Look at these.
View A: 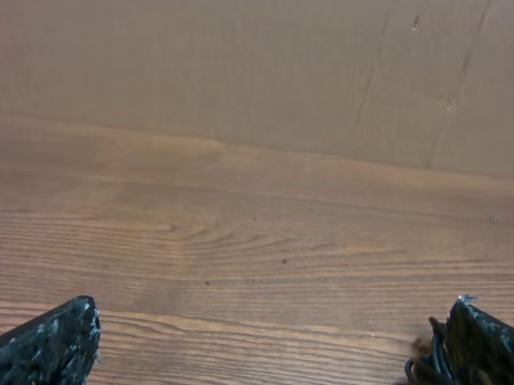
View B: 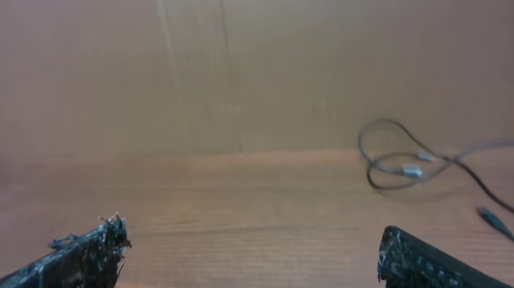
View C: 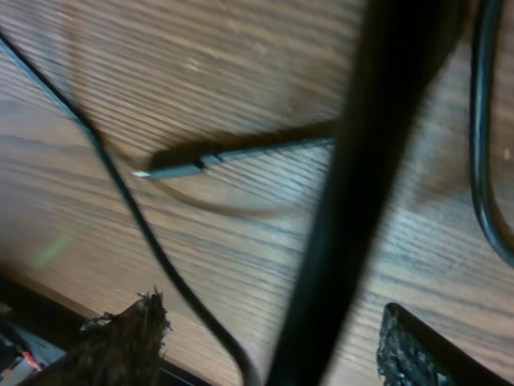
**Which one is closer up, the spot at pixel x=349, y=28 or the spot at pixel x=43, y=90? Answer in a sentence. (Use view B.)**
Out of the spot at pixel x=349, y=28 and the spot at pixel x=43, y=90, closest to the camera is the spot at pixel x=349, y=28.

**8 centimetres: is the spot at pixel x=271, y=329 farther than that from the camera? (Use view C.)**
yes

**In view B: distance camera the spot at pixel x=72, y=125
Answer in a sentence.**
The spot at pixel x=72, y=125 appears at a camera distance of 72.5 centimetres.

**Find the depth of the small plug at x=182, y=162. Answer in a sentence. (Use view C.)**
The depth of the small plug at x=182, y=162 is 13.7 centimetres.

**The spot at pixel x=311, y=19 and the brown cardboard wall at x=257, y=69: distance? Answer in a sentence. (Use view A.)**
The estimated distance from the brown cardboard wall at x=257, y=69 to the spot at pixel x=311, y=19 is 10.9 centimetres.

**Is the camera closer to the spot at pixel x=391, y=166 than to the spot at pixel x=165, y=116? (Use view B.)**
yes

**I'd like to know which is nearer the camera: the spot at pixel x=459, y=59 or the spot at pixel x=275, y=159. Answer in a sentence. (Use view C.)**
Between the spot at pixel x=459, y=59 and the spot at pixel x=275, y=159, the lens is nearest to the spot at pixel x=459, y=59.

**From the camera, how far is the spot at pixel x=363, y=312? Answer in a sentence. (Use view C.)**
The spot at pixel x=363, y=312 is at a depth of 14.4 centimetres.

